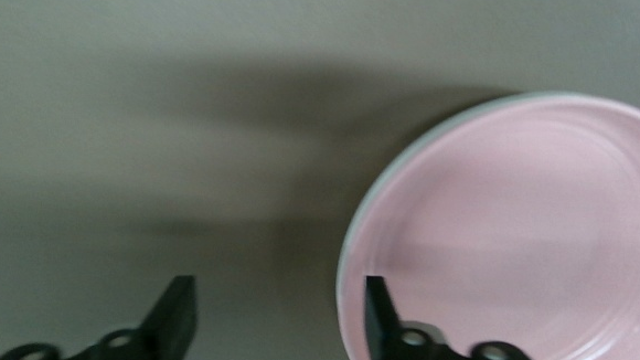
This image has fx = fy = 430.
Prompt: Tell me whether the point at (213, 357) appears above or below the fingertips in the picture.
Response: below

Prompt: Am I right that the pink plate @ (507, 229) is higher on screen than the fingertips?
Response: yes

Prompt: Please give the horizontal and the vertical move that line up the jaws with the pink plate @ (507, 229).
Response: right by 0.122 meters, up by 0.003 meters

